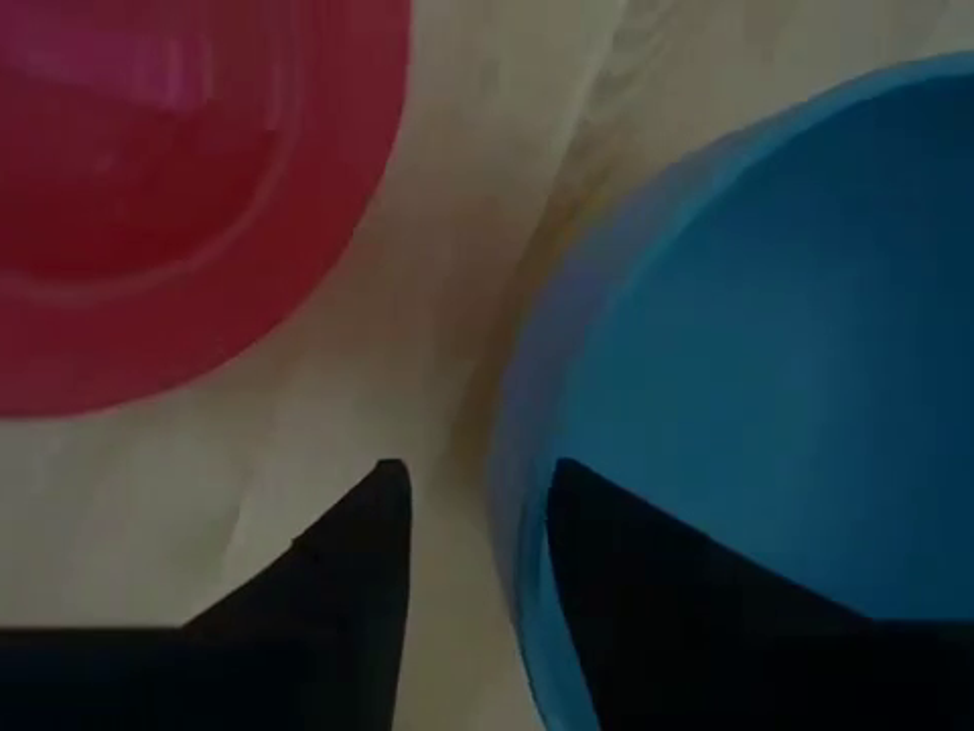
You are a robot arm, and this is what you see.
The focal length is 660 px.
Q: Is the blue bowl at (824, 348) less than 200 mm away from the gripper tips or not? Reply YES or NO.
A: YES
